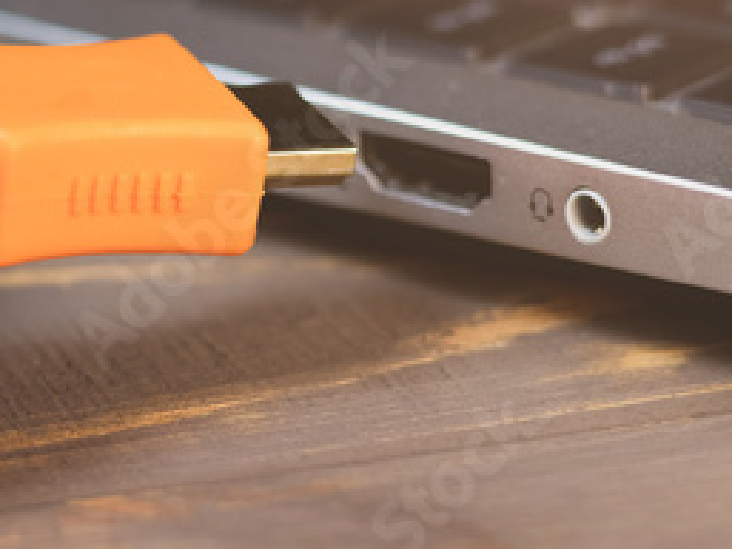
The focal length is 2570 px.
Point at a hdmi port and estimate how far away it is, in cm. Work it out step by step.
Position in the image: (425, 172)
Edges: (363, 155), (491, 192)
Size in the image = √((491 - 363)² + (192 - 155)²) = 133 px
True size ≈ 1.3 cm
Distance from the camera = focal length × true size / size in the image = 2570 × 1.3 / 133 = 25.1 cm
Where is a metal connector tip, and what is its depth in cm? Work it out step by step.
Position in the image: (297, 137)
Edges: (249, 86), (340, 183)
Size in the image = √((340 - 249)² + (183 - 86)²) = 133 px
True size ≈ 1.2 cm
Distance from the camera = focal length × true size / size in the image = 2570 × 1.2 / 133 = 23.2 cm
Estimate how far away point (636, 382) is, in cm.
23.4
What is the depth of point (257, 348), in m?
0.244
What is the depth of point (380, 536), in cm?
21.0
